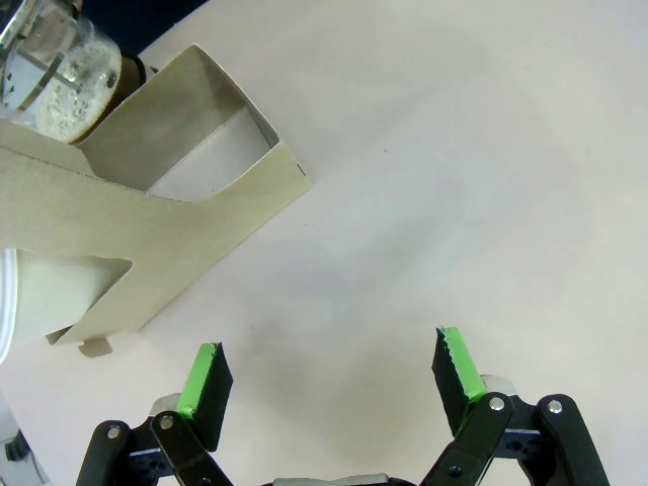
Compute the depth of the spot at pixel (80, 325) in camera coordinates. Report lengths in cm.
19

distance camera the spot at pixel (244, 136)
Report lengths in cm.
26

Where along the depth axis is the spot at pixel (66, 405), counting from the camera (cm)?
27

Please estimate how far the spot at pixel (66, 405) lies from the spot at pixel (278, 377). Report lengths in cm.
23

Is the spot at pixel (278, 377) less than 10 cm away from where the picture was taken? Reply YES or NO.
NO

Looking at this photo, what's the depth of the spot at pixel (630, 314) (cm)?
21

